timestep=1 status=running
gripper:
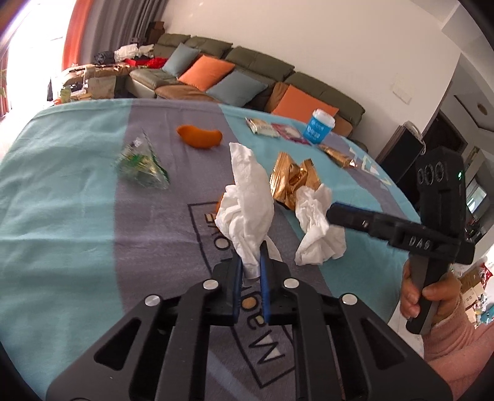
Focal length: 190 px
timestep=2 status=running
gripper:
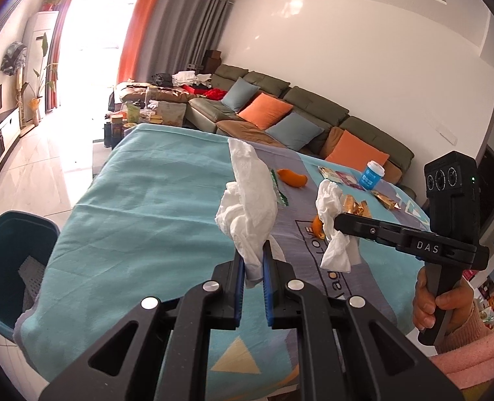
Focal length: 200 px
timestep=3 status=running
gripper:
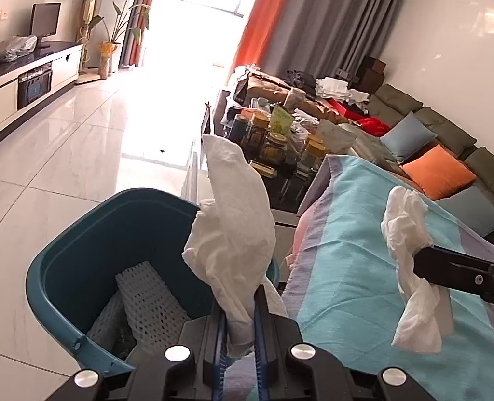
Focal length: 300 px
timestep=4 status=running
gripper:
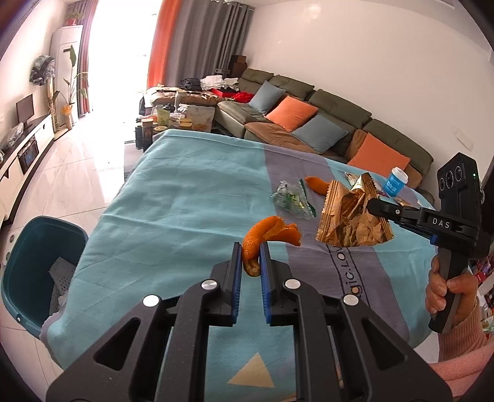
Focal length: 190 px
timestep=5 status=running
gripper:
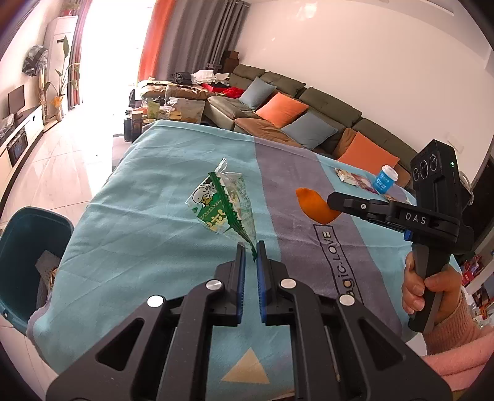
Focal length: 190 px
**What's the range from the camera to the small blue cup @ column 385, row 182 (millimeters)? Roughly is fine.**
402mm.

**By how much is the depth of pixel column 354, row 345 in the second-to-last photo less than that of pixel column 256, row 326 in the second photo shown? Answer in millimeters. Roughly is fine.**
116mm.

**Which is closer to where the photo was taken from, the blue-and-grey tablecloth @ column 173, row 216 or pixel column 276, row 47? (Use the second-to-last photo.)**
The blue-and-grey tablecloth @ column 173, row 216.

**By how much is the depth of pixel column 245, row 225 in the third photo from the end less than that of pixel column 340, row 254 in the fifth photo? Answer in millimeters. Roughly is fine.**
102mm.

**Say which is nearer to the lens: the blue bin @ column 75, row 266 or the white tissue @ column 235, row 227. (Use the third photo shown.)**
The white tissue.

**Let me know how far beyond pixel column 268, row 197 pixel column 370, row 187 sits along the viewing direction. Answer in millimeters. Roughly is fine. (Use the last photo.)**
162mm.

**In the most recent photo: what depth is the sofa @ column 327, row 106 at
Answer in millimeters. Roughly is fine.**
1620mm.

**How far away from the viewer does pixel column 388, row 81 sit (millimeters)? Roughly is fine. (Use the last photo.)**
1195mm.

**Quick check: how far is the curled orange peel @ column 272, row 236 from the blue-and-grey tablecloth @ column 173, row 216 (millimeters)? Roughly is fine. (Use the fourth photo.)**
123mm.

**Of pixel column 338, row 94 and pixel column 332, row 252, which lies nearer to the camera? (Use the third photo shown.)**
Pixel column 332, row 252.

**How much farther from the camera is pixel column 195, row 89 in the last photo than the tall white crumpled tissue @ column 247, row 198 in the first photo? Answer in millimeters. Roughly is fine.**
2003mm.

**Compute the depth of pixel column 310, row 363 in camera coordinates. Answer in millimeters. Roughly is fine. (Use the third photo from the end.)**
69mm.

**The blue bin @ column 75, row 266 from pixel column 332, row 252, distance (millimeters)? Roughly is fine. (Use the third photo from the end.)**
240mm.

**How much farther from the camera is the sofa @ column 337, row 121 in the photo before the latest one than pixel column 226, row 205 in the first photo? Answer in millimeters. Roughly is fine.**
1409mm.

